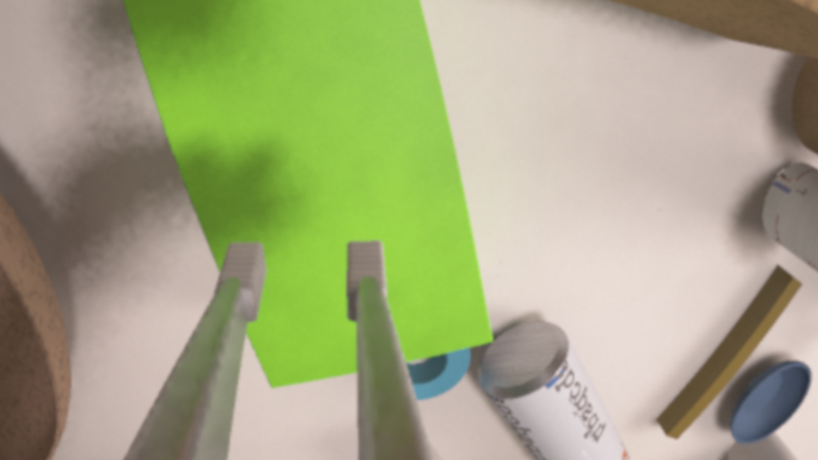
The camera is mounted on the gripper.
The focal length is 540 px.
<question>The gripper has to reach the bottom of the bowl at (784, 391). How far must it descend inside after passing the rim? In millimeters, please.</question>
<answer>17 millimeters</answer>
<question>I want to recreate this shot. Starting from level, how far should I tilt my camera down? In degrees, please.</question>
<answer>65 degrees</answer>
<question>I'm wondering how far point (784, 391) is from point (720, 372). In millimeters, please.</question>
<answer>110 millimeters</answer>
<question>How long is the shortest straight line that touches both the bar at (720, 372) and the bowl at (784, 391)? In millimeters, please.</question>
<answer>31 millimeters</answer>
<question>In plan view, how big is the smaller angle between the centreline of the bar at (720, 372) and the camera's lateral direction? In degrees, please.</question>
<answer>60 degrees</answer>
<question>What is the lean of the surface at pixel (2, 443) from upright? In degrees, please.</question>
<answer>29 degrees</answer>
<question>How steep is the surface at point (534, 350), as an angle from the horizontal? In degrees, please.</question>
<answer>90 degrees</answer>
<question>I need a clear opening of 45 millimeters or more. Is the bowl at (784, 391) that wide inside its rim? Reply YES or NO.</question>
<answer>YES</answer>
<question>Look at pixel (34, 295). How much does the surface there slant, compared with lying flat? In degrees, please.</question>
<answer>81 degrees</answer>
